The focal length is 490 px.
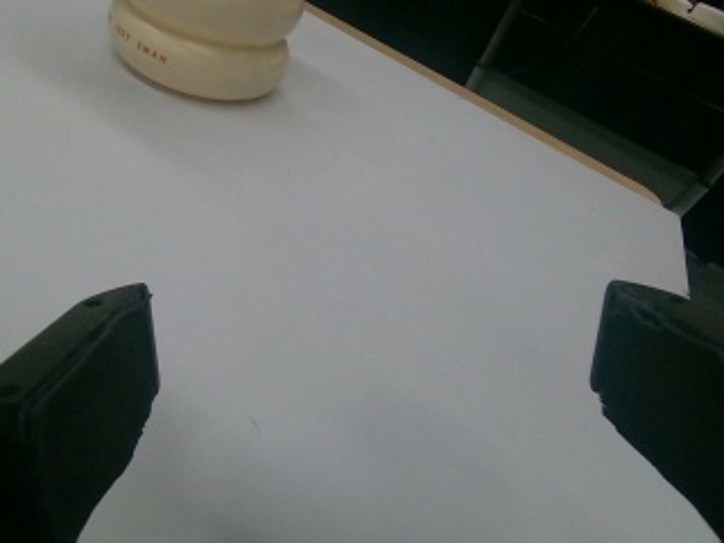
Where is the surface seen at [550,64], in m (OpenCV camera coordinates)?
(0.635, -0.699, 1.696)

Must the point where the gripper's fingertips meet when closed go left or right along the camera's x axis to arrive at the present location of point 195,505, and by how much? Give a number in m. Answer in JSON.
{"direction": "left", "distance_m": 0.045}

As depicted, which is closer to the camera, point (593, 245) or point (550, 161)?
point (593, 245)

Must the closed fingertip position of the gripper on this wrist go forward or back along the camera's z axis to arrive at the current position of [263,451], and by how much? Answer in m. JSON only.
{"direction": "forward", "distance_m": 0.030}

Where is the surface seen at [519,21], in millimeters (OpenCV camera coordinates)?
(506, -809, 1617)

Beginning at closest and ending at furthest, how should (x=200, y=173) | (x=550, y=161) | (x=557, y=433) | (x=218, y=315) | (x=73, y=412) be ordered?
(x=73, y=412) → (x=218, y=315) → (x=557, y=433) → (x=200, y=173) → (x=550, y=161)

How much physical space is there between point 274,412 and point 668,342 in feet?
0.362

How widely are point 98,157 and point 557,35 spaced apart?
1769 millimetres

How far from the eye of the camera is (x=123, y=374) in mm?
77

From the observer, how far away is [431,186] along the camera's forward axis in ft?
0.977

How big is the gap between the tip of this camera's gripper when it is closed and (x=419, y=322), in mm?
99

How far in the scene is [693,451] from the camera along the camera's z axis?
74mm

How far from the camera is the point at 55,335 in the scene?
70 mm

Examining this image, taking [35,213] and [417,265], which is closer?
[35,213]

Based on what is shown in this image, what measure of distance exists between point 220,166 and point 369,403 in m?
0.136

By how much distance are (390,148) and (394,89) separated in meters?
0.105

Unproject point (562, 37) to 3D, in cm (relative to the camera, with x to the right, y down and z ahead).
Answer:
(65.1, -76.5, 164.1)

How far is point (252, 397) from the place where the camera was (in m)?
0.154

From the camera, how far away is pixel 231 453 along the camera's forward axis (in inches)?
5.46

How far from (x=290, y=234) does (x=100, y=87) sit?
0.438 feet

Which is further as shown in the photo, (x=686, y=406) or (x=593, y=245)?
(x=593, y=245)

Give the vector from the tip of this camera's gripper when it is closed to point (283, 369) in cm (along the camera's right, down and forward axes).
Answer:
(-2.8, 2.5, 5.3)

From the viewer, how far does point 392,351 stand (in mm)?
190

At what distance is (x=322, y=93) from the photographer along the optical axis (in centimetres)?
33.7

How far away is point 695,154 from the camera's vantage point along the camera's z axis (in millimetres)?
1585

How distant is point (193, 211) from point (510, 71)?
5.739 feet

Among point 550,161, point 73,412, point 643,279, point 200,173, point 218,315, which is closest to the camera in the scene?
point 73,412
